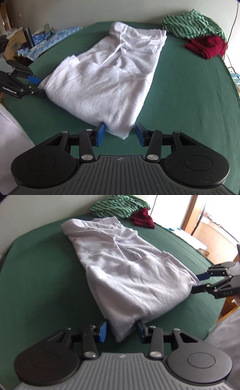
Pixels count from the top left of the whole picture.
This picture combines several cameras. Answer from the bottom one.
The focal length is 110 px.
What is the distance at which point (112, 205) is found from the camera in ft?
1.50

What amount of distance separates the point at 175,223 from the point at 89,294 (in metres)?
1.37

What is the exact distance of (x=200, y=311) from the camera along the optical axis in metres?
0.21

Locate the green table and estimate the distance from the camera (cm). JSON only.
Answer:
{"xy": [37, 279], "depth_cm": 20.4}

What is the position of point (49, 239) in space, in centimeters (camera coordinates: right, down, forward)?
(-27.2, -21.3, 31.8)

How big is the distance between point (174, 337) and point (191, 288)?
167mm

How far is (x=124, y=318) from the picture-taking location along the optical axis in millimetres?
141

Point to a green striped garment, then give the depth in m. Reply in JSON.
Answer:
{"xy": [118, 205], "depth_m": 0.465}

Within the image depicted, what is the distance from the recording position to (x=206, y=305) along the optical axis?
22.3 cm

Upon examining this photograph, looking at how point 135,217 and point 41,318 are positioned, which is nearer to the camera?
point 41,318

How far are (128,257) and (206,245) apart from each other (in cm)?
251.3

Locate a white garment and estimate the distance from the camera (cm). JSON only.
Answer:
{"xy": [127, 273], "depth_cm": 19.9}

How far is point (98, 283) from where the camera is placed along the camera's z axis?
0.17 metres

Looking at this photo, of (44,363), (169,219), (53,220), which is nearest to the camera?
(44,363)

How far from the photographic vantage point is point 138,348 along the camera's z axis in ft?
0.50

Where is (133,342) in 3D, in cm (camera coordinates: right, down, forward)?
(1.7, 6.9, 15.7)

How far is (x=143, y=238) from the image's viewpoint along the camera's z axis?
37.4 centimetres

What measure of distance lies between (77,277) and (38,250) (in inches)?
8.66

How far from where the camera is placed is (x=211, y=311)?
0.699ft
